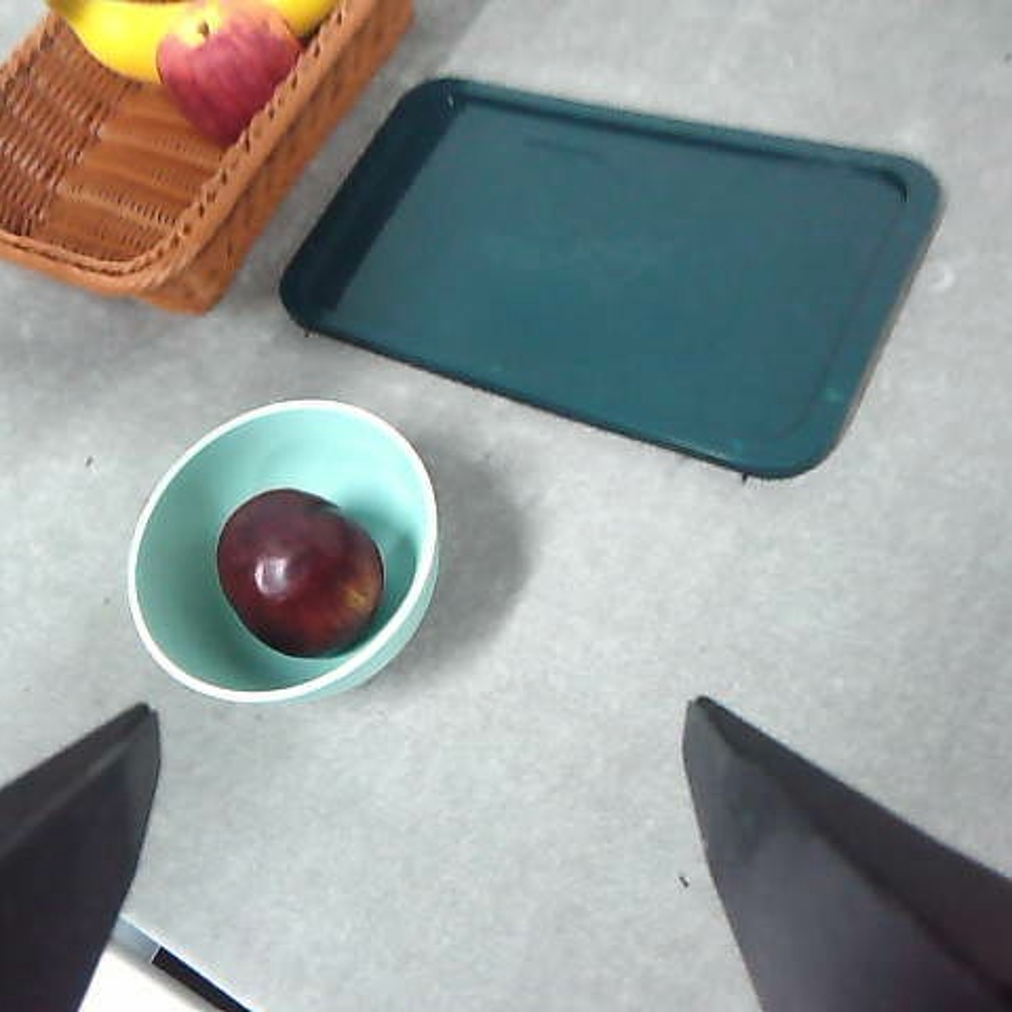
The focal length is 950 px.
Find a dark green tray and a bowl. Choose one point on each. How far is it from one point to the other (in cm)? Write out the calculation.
Dark green tray: at (616, 262), depth ≈ 42.7 cm
Bowl: at (184, 509), depth ≈ 38.9 cm
Offset in the image plane ≈ 21.5 cm
Depth offset = 42.7 − 38.9 = 3.8 cm
Total distance = √(offset in the image plane² + depth offset²) = √(21.5² + 3.8²) = 21.8 cm
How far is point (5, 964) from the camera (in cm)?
8.6
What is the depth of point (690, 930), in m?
0.31
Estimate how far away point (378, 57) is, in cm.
52.3
